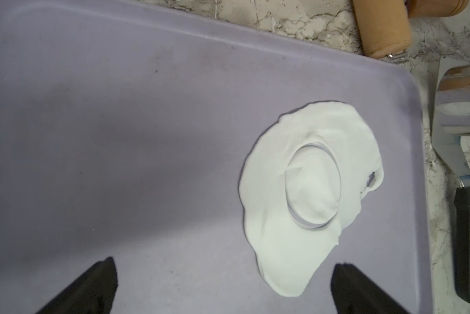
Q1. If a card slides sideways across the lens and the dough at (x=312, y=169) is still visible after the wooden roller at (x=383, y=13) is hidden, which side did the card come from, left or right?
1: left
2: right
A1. 2

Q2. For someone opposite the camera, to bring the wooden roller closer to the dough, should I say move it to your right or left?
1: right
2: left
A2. 1

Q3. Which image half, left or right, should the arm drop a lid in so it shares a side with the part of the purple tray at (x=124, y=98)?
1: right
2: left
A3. 2

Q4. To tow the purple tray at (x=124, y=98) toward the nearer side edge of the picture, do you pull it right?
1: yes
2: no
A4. 2

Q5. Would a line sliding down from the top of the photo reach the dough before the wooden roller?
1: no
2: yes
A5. 1

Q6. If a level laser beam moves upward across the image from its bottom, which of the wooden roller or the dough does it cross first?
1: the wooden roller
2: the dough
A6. 2

